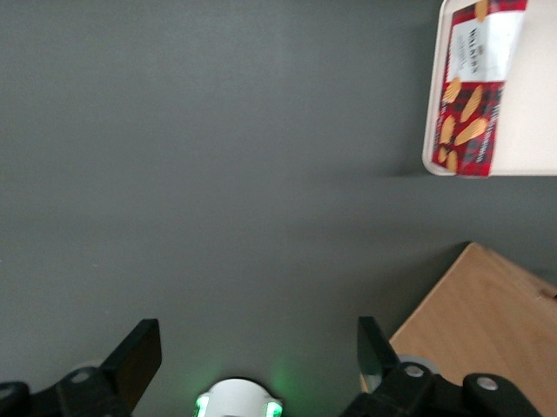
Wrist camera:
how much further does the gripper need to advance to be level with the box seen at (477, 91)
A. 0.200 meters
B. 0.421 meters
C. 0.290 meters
C.
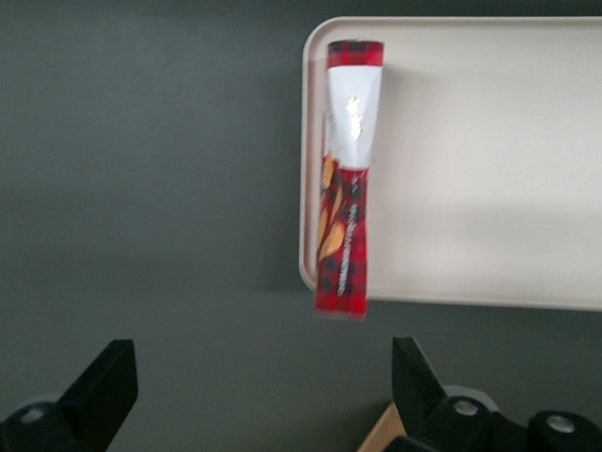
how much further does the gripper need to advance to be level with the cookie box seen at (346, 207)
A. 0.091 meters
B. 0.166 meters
B.
